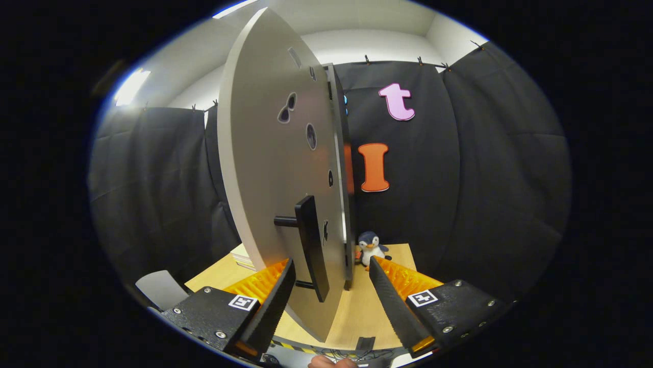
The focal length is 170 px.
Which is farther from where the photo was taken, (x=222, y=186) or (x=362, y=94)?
(x=222, y=186)

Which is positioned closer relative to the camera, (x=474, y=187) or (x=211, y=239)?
(x=474, y=187)

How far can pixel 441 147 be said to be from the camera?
2.430 feet

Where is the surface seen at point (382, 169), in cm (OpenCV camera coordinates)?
(28.4, -12.9, 86.7)

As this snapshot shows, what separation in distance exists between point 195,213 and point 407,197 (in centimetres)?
145.4

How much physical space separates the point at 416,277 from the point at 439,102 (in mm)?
1040

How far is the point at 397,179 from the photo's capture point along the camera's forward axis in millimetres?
857

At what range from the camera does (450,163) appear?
737 millimetres

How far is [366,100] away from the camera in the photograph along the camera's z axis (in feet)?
2.64

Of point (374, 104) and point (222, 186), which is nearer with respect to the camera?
point (374, 104)

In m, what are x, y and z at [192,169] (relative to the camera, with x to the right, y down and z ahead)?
(-1.064, -0.184, 0.959)

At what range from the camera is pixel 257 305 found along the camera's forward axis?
6.4 cm

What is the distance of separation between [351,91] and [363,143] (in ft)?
1.25

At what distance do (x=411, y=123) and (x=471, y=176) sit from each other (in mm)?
482

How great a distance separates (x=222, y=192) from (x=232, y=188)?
1.27m

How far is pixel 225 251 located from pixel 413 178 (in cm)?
149.8

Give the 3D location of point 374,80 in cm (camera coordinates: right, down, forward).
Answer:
(26.6, -75.3, 76.3)

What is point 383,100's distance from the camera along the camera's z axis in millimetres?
781

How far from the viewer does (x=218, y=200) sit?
1.13 m

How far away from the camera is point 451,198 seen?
76.8cm

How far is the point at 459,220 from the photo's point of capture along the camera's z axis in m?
0.76
